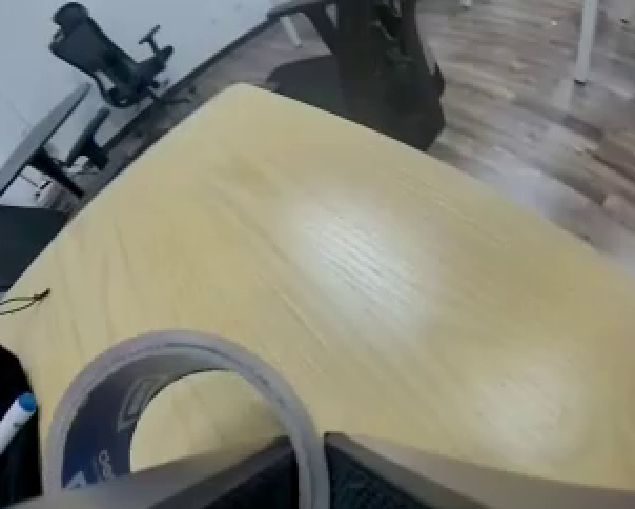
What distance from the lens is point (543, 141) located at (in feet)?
3.422

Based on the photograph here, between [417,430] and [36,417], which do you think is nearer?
[417,430]

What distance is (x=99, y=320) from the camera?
0.201 metres

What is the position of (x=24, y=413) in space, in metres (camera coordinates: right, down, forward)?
(-0.216, 0.112, 0.162)

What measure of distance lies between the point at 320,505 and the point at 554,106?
1620 mm

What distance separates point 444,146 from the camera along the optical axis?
1.159 meters

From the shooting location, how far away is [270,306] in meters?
0.164

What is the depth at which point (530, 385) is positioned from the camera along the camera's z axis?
10.7cm

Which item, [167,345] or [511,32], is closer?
[167,345]

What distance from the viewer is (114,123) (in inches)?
86.70

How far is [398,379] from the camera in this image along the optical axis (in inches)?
4.93

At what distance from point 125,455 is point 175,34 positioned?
9.972 ft

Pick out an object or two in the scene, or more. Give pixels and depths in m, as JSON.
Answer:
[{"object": "tape", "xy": [99, 396], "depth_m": 0.097}]

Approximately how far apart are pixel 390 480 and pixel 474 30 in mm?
2345

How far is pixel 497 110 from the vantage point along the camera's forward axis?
3.931 ft

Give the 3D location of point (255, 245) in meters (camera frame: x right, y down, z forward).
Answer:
(-0.038, -0.006, 0.191)

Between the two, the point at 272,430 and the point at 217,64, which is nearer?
the point at 272,430

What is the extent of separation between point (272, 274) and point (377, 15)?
0.556 m
